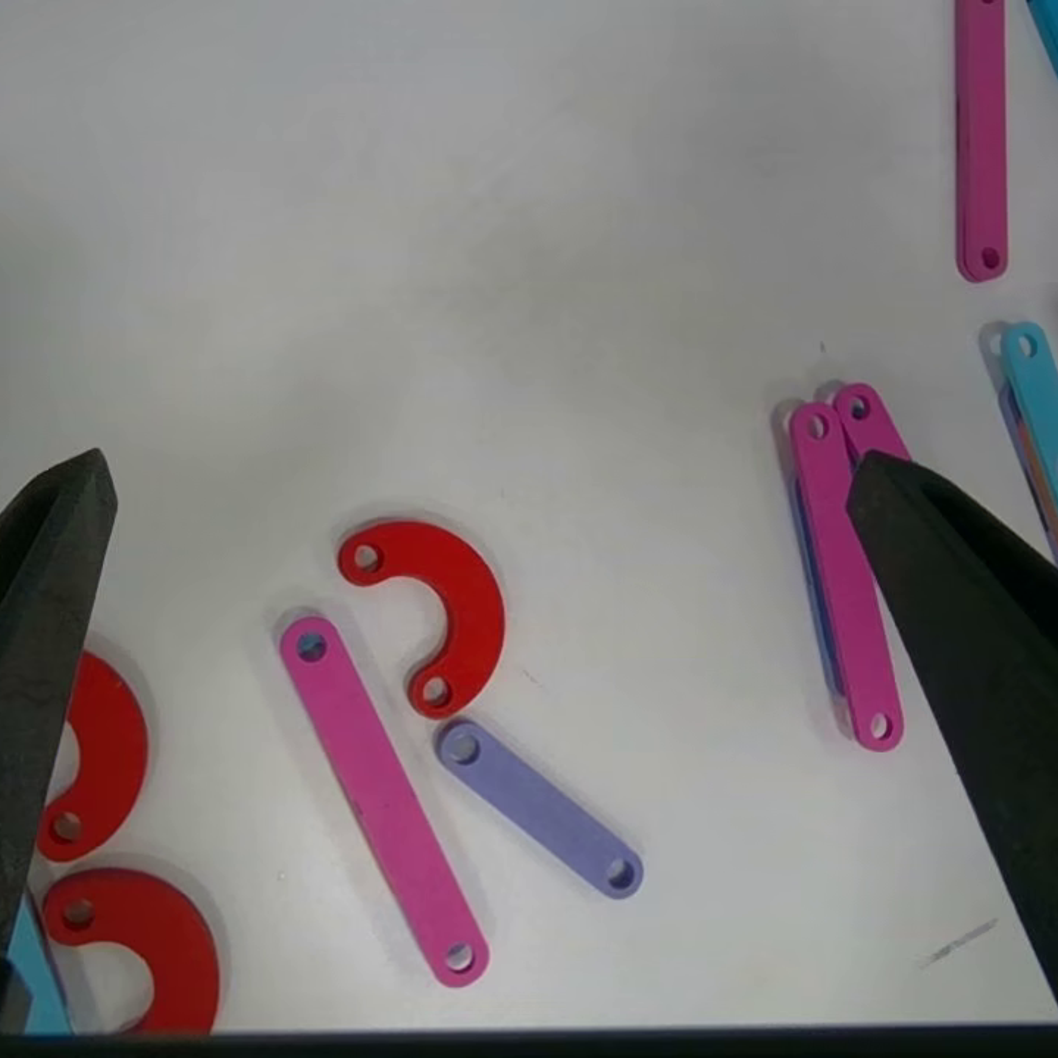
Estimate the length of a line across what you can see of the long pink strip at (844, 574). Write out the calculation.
Real size ≈ 13.1 cm
Endpoints: (810, 403), (880, 750)
Size in pixels = √((880 - 810)² + (750 - 403)²) = 354 px
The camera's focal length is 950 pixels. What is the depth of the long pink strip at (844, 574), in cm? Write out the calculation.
Distance = focal length · real size / size in pixels = 950 · 13.1 / 354 = 35.2 cm
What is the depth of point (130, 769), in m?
0.296
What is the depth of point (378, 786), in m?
0.307
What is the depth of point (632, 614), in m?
0.340
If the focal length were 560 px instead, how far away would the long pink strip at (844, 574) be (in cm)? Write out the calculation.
Distance = focal length · real size / size in pixels = 560 · 13.1 / 354 = 20.7 cm
